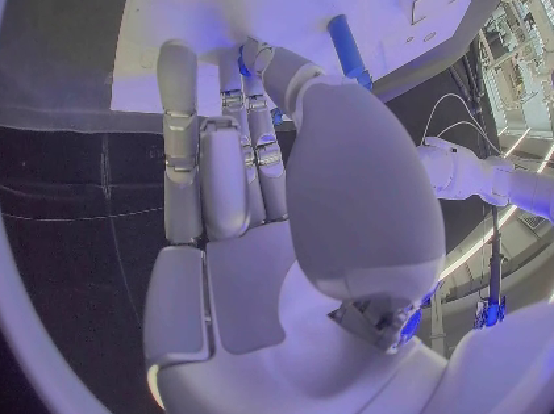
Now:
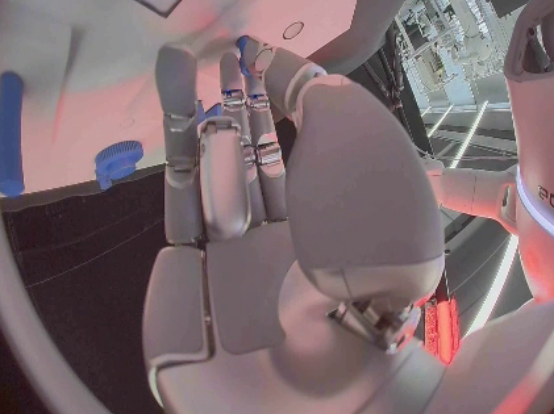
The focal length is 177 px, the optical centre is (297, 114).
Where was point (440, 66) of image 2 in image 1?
[519, 81]
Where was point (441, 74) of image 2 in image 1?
[520, 90]
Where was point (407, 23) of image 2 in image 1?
[487, 29]
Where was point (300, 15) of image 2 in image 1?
[434, 27]
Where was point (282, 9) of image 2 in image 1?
[429, 24]
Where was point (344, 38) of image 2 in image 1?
[445, 44]
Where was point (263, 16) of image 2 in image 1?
[422, 27]
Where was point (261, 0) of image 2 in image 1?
[426, 19]
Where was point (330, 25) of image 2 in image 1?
[443, 34]
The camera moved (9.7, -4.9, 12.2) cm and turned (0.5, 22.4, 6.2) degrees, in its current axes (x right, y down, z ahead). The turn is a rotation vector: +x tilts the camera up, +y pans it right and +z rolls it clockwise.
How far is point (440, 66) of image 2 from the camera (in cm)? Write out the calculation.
In image 1: (519, 81)
Lens distortion: too large to triangulate
Estimated depth: about 267.1 cm
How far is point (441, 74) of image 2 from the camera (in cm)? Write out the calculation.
In image 1: (520, 90)
Lens distortion: too large to triangulate
Estimated depth: about 269.2 cm
